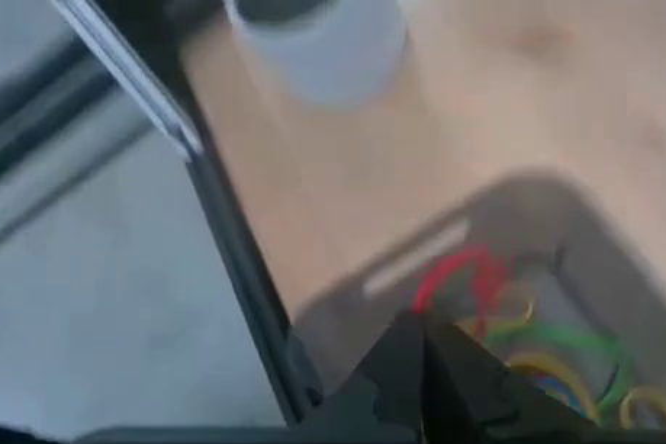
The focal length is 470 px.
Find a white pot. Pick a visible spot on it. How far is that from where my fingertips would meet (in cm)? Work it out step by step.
Where the fingertips would meet: pixel (415, 340), depth ≈ 10.9 cm
White pot: pixel (334, 50), depth ≈ 27.2 cm
Ahead = object depth − fingertip depth = 27.2 − 10.9 = 16.3 cm
Right of the fingertips ≈ -3.1 cm
Down from the fingertips ≈ -14.0 cm
Straight-line distance = √(ahead² + right² + down²) = √(16.3² + (-3.1)² + (-14.0)²) = 21.7 cm
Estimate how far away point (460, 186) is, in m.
0.278
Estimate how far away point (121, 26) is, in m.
0.334
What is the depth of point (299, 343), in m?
0.203
